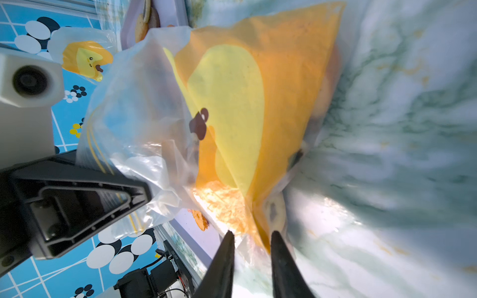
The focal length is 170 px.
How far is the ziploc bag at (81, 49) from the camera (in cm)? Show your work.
Real size ~ 11.0 cm
Opposite edges: (70, 71), (92, 28)
Apparent size = sqrt((92 - 70)**2 + (71 - 28)**2) = 48 px
Depth = focal length * real size / apparent size = 170 * 11.0 / 48 = 39.0 cm
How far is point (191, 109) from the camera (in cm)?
10.8
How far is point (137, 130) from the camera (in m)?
0.122
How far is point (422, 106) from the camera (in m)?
0.065
